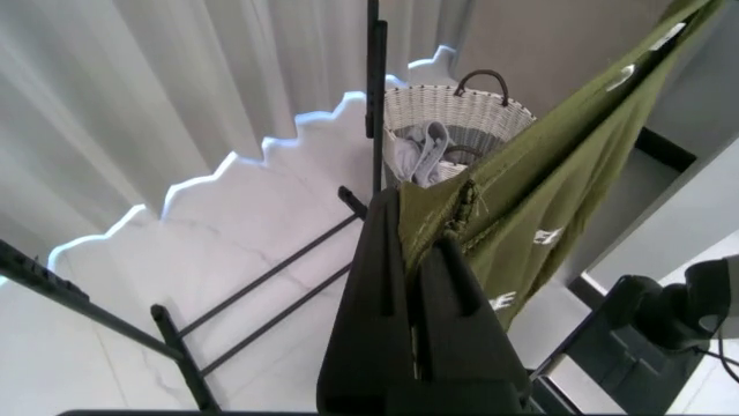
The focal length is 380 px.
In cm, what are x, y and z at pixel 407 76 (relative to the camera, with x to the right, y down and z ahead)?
(17.9, -62.3, 175.9)

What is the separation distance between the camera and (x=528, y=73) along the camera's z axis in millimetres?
1533

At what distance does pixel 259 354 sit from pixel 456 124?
2.970ft

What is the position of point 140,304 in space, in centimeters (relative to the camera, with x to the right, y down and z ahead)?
(-71.4, 29.7, 115.8)

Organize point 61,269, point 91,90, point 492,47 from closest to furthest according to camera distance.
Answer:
point 91,90 → point 61,269 → point 492,47

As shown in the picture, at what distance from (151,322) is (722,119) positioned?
2017 millimetres

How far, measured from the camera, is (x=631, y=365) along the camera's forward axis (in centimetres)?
55.6

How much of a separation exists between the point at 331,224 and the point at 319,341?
1.341 feet

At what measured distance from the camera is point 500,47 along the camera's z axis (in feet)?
5.157

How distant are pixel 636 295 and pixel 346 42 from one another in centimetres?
129.9

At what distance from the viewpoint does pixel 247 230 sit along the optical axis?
1319 millimetres

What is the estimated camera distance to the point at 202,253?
1.263 m

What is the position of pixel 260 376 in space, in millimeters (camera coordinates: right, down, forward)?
(-304, 467, 1043)

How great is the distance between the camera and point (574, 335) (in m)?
0.591

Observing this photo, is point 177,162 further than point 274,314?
Yes

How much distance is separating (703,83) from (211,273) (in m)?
1.803

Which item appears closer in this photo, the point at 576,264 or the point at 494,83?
the point at 576,264

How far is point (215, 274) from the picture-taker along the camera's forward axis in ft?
4.010

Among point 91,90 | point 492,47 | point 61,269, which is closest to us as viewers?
point 91,90

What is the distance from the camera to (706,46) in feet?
4.091

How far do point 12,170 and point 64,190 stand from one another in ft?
0.426

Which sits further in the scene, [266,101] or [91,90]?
[266,101]

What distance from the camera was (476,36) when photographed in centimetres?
163.3
